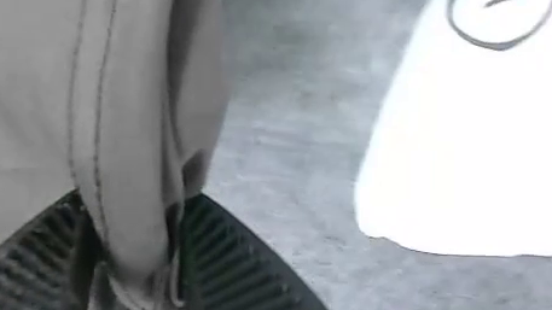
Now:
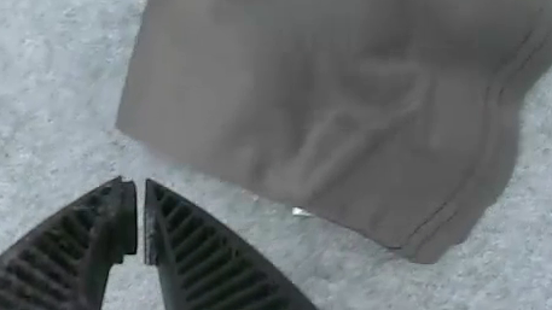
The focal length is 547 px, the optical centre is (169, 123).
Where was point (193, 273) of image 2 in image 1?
on the gripper
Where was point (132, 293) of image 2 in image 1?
out of view
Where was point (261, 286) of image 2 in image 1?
on the gripper
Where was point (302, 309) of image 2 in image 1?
on the gripper
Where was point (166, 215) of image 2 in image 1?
on the gripper
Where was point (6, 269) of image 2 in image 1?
on the gripper
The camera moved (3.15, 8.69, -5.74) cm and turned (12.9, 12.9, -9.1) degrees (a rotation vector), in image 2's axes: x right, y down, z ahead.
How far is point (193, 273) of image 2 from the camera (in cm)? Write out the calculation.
In image 1: it moves with the camera, so can't triangulate
Estimated depth: about 10.2 cm
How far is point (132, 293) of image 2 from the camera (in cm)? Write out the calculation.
In image 1: out of view, so can't triangulate
Estimated depth: about 28.1 cm
